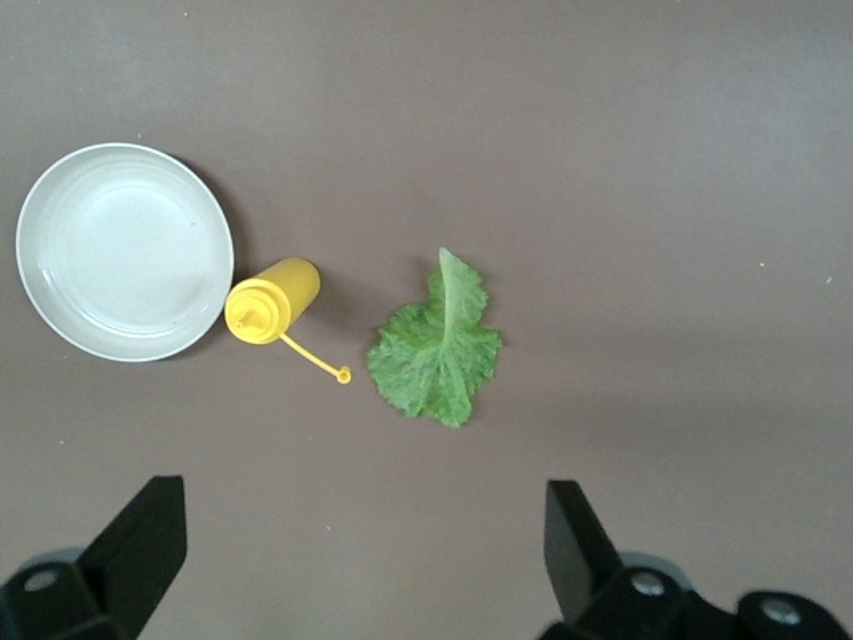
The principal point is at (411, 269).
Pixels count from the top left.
Tell me the x, y, z offset in cm from the gripper's fingertips to the yellow squeeze bottle, along camera axes x right, y down, z forward. (-8.8, -3.9, 26.2)
how far away is the green lettuce leaf from the gripper's fingertips in x, y and z? use cm and camera axes x right, y down, z forward, measuring from the fingertips. (3.1, 1.8, 39.8)
